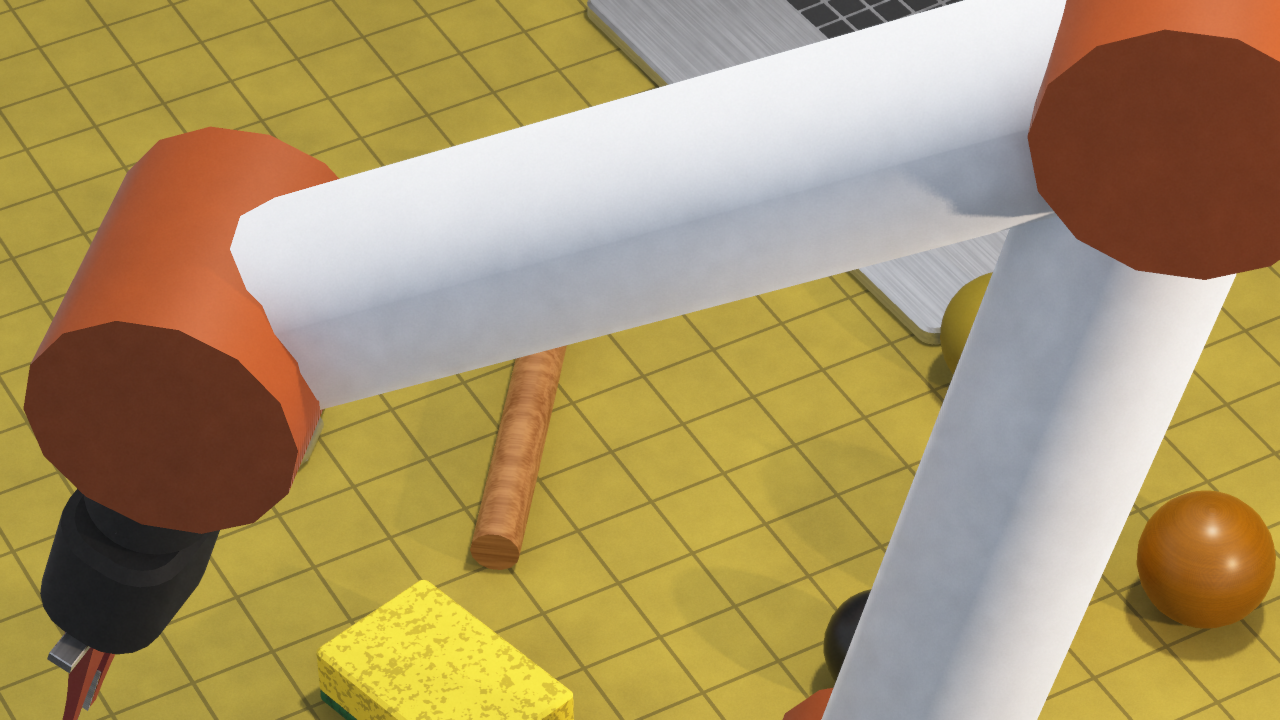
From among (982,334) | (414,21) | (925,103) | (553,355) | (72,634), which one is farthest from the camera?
(414,21)

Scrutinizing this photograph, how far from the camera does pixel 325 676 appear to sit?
1767mm

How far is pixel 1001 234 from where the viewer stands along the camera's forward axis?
2016 millimetres

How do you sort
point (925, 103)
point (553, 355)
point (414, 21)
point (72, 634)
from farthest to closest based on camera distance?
1. point (414, 21)
2. point (553, 355)
3. point (72, 634)
4. point (925, 103)

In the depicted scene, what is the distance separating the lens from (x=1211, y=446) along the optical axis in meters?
1.909

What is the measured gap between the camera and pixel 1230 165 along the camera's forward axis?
1213mm

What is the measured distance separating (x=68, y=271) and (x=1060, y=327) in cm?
85.3

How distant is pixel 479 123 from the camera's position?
2111mm

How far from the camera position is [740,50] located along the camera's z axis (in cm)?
213.9

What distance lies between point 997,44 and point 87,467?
375 mm

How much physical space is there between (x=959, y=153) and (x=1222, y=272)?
0.096 m

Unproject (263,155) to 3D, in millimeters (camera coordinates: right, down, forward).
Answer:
(-140, -76, 1383)

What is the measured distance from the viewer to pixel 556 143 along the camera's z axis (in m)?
1.307

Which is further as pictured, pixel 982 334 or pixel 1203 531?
pixel 1203 531

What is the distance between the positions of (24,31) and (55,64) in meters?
0.039

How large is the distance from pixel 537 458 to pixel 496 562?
2.59 inches

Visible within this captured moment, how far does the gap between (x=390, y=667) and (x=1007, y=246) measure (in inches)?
20.77

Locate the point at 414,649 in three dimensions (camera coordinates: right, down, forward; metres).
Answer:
(-0.107, 0.137, 1.761)

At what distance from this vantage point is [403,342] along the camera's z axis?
1.327m

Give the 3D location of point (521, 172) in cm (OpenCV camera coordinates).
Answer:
(-4.2, -6.6, 130.5)

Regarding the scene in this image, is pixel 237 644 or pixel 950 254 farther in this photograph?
pixel 950 254

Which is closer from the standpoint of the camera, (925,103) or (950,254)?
(925,103)

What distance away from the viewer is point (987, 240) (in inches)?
79.23
